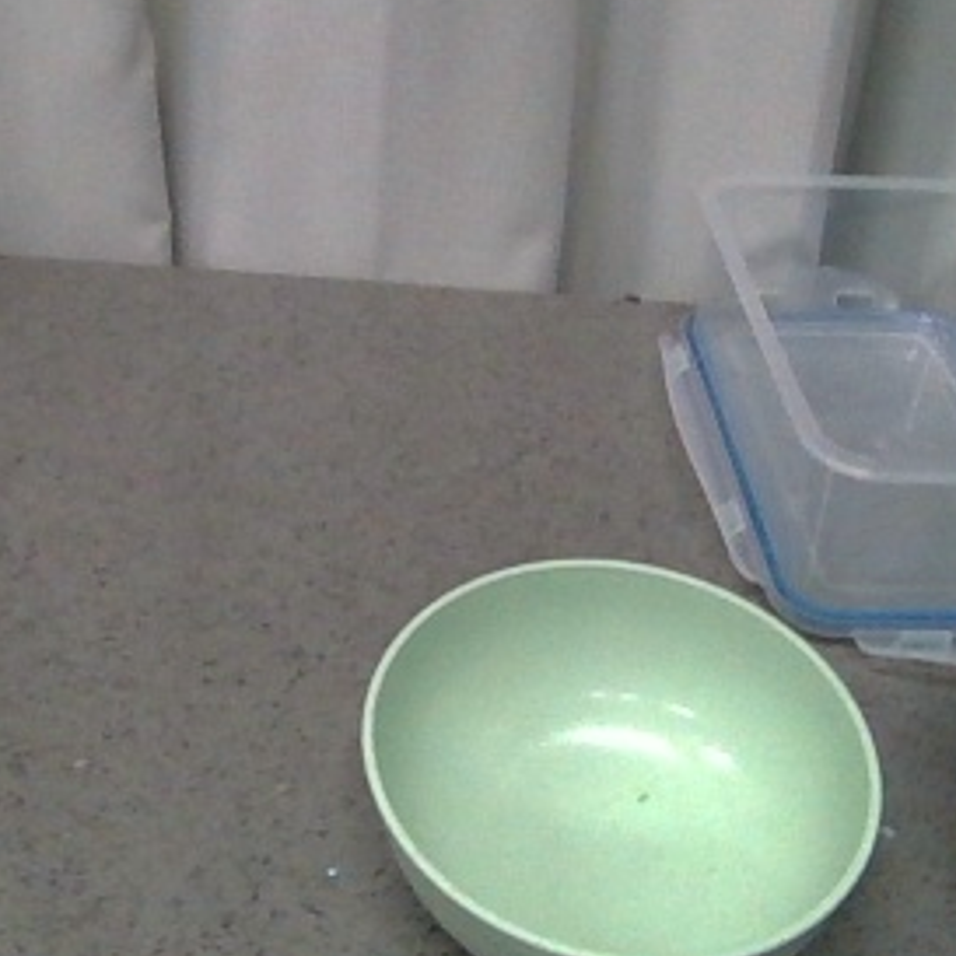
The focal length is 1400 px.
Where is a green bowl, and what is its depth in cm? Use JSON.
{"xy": [621, 772], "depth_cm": 42.0}
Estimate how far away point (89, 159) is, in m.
0.680
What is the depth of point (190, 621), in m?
0.490
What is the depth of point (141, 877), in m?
0.400
